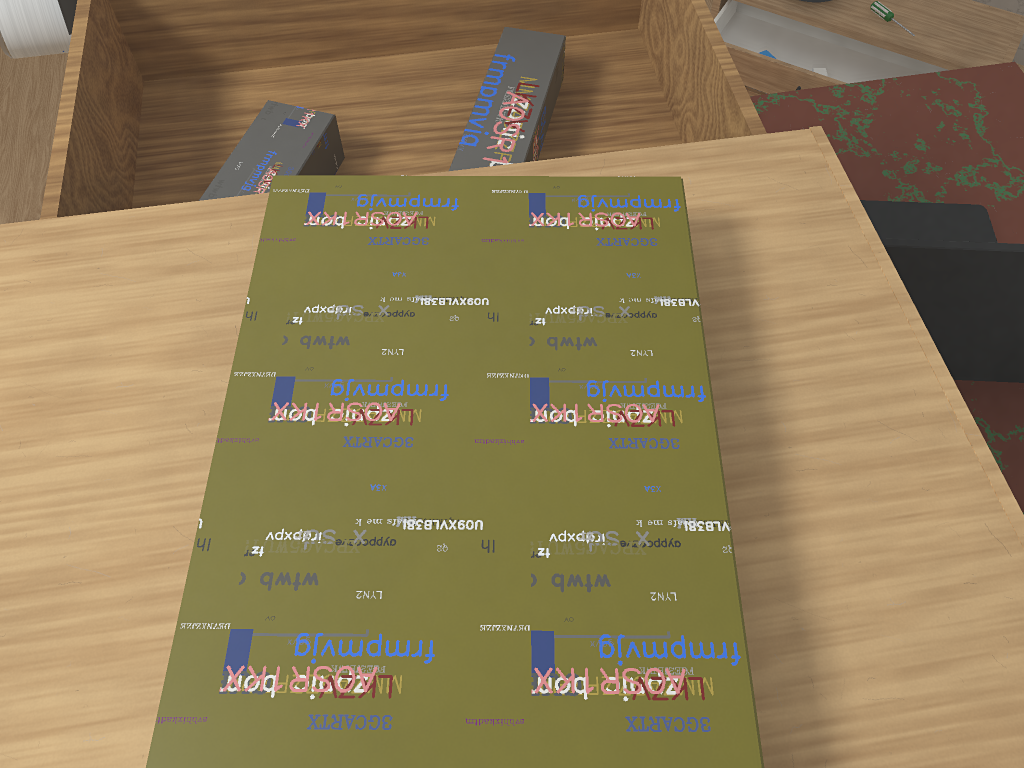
Along the camera's viewing axis, the spot at (215, 369) is 34.5 cm out.
The estimated depth of the spot at (267, 403) from the camera is 29.8 cm.
From the camera's viewpoint, the farther of the spot at (1020, 239) and the spot at (620, 259) is the spot at (1020, 239).
Between the spot at (620, 259) and the spot at (605, 92), the distance is 31.0 cm.
From the viewpoint, the spot at (1015, 137) is farther than the spot at (605, 92) by approximately 48.1 cm.
The real-world distance between the spot at (1020, 239) and the spot at (215, 369) is approximately 96.8 cm.
The spot at (687, 394) is at a depth of 30.0 cm.
distance from the spot at (687, 394) to the spot at (1015, 137) is roughly 101.6 cm
